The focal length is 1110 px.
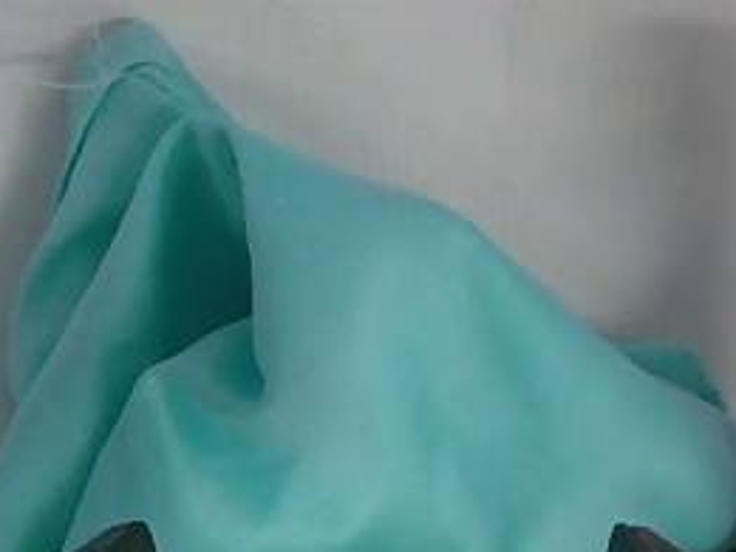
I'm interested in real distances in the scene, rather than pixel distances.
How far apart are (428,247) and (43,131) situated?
2.74 inches

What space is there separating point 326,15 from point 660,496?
0.444 feet

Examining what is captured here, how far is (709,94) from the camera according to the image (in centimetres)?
30.7

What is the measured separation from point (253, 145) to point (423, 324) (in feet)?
0.151

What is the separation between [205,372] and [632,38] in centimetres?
15.4

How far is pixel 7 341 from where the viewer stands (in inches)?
7.57

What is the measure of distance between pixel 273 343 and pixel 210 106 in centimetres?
4.8

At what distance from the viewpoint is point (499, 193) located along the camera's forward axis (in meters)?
0.262

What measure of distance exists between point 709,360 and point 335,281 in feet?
0.558

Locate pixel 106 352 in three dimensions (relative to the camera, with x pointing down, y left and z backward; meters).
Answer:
(0.013, 0.042, -0.180)

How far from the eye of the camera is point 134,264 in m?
0.183

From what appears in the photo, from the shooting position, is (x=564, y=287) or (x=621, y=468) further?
(x=564, y=287)

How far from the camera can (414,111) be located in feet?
0.797

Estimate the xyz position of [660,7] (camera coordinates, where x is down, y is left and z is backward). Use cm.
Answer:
(-6.7, -7.4, -28.9)

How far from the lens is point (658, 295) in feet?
0.999

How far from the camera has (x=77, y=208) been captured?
18.9 centimetres

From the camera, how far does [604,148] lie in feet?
0.927

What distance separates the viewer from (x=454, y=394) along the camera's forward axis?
0.219 meters

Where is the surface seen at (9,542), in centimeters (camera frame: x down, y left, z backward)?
(3.8, 5.1, -15.6)
